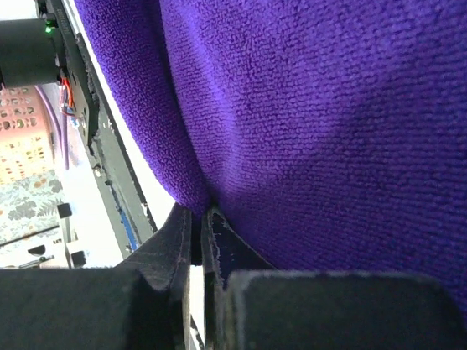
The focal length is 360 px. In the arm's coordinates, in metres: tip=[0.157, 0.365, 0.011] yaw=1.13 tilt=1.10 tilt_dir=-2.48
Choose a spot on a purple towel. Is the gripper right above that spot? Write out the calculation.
Purple towel: pixel (329, 80)
Going straight down, the gripper lands at: (199, 202)
Error right in the image ≈ 0.061 m
Error up in the image ≈ 0.064 m
Image right, in the arm's axes = (cos(yaw), sin(yaw)) = (cos(1.13), sin(1.13)) = (0.427, 0.904)
Image up, in the arm's axes = (-sin(yaw), cos(yaw)) = (-0.904, 0.427)
Move = error right · image right + error up · image up = 0.061 · (0.427, 0.904) + 0.064 · (-0.904, 0.427) = (-0.032, 0.082) m
Target = tip + move = (0.157, 0.365) + (-0.032, 0.082) = (0.125, 0.447) m
Length of the move = √((-0.032)² + 0.082²) = 0.088 m
Lined up (within 0.02 m)? 0.088 ≥ 0.02, so no
